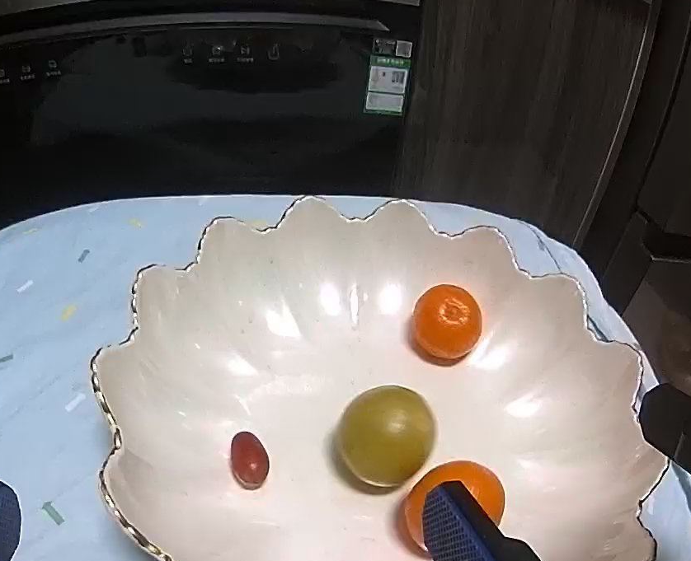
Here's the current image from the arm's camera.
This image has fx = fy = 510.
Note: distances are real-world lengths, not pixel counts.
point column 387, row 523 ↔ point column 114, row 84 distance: 17.5 inches
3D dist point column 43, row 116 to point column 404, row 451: 17.9 inches
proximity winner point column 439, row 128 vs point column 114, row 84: point column 114, row 84
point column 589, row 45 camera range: 20.1 inches
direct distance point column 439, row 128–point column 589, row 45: 8.9 inches
